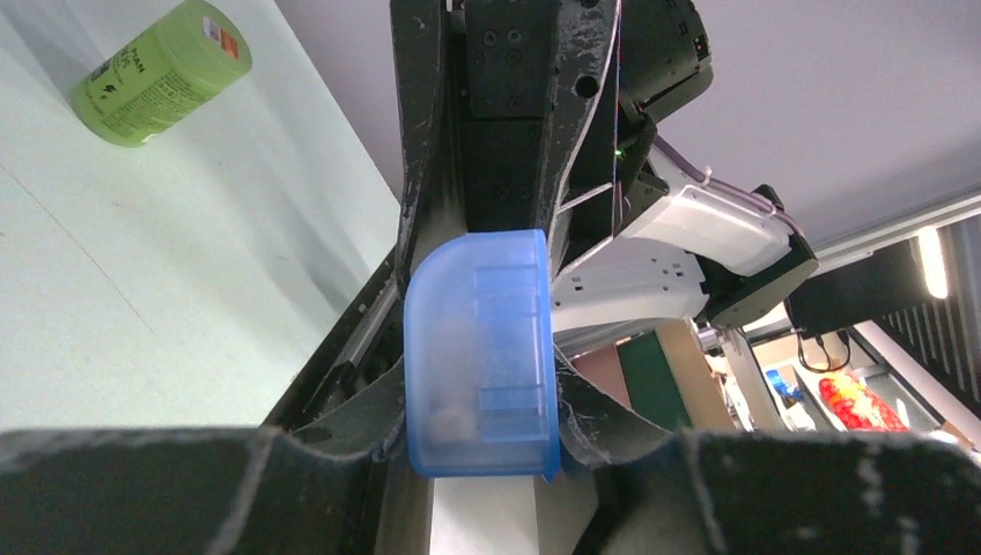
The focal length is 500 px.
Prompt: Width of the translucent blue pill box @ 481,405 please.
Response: 2.4 centimeters

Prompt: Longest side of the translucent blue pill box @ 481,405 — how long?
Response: 3.9 centimeters

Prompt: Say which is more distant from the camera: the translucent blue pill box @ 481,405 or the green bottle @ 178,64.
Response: The green bottle

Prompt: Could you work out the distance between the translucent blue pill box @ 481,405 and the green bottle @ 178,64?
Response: 32.6 centimeters

